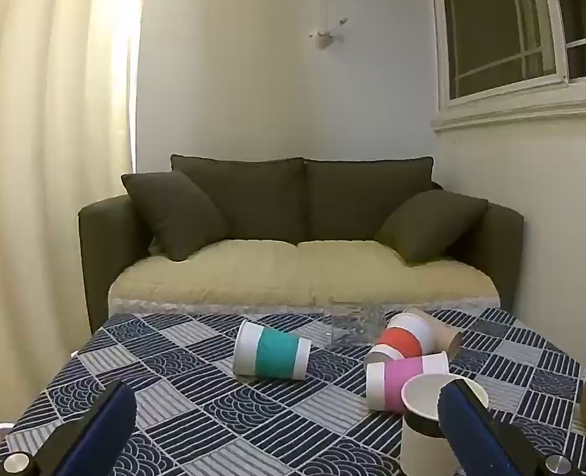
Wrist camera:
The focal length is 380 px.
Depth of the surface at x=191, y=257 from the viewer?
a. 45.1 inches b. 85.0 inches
a
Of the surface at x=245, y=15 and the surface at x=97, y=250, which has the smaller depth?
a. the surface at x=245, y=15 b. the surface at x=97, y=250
b
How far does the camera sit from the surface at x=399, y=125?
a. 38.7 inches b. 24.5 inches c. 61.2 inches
c
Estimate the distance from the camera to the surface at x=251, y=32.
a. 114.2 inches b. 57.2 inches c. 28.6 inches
b
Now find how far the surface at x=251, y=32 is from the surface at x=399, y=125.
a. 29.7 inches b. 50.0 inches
a
